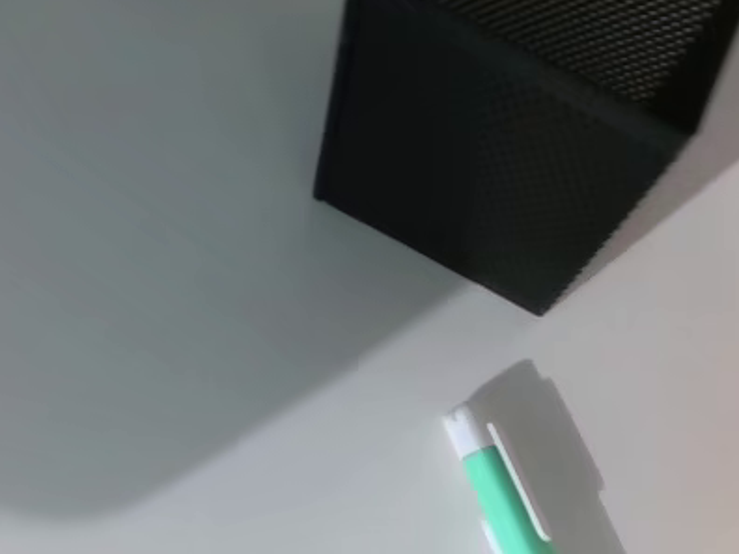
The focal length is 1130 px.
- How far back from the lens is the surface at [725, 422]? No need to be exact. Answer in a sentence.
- That's 30 cm.
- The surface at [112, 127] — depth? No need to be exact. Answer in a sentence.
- It's about 31 cm away.
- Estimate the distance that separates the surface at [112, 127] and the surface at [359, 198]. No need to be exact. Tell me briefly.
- Roughly 7 cm.
